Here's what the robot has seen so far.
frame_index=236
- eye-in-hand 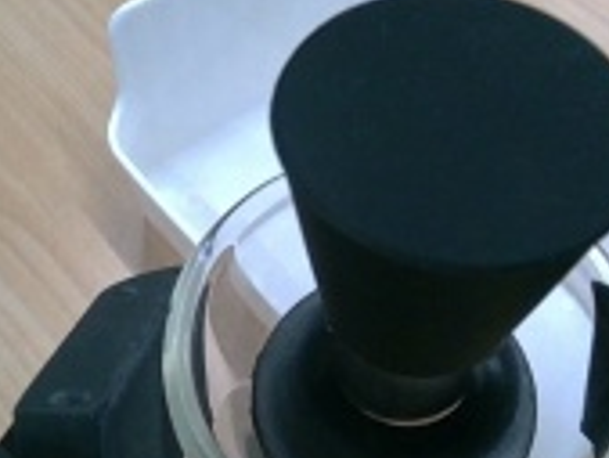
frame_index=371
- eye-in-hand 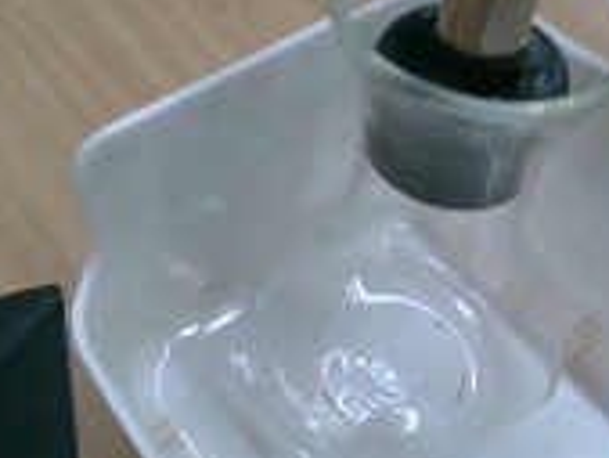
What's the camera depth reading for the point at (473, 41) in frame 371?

approx. 13.0 centimeters

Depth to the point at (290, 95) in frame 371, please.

approx. 21.7 centimeters

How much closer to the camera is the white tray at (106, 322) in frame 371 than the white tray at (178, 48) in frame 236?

10.5 centimeters

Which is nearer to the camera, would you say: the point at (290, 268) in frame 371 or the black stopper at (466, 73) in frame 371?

the black stopper at (466, 73) in frame 371

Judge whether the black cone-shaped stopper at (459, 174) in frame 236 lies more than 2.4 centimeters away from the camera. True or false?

true

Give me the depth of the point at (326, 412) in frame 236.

approx. 8.5 centimeters

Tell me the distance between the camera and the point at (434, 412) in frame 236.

approx. 8.0 centimeters

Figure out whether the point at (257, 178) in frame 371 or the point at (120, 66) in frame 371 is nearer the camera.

the point at (257, 178) in frame 371

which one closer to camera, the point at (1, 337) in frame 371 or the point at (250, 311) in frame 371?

the point at (1, 337) in frame 371

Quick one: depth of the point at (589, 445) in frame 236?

approx. 8.1 centimeters

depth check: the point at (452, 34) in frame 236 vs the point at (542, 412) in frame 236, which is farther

the point at (542, 412) in frame 236

